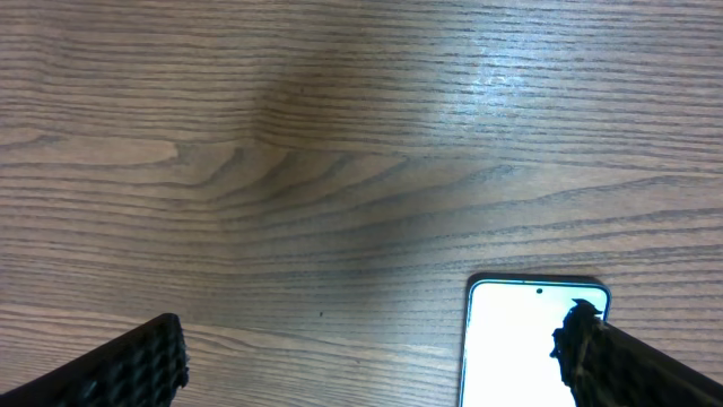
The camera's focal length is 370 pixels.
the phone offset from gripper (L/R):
91 mm to the right.
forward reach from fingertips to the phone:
94 mm.
